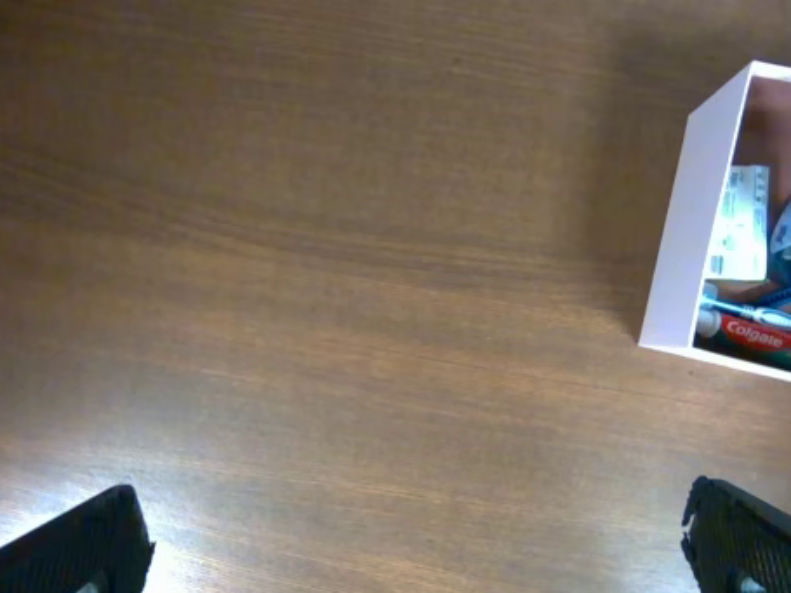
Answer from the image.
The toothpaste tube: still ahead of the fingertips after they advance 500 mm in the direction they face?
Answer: Nope.
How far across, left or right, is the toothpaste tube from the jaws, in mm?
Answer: Approximately 249 mm to the right.
